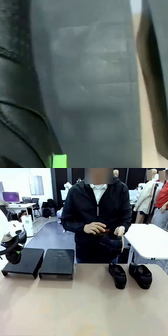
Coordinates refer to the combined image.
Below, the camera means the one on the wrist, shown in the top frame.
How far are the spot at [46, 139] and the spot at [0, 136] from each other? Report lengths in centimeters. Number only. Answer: 3.0
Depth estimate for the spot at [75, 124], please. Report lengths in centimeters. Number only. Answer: 28.0
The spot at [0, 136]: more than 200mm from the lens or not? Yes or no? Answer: no
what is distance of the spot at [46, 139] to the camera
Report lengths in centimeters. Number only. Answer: 13.0
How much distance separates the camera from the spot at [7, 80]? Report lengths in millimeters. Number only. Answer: 116
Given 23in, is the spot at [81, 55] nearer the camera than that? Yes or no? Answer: yes
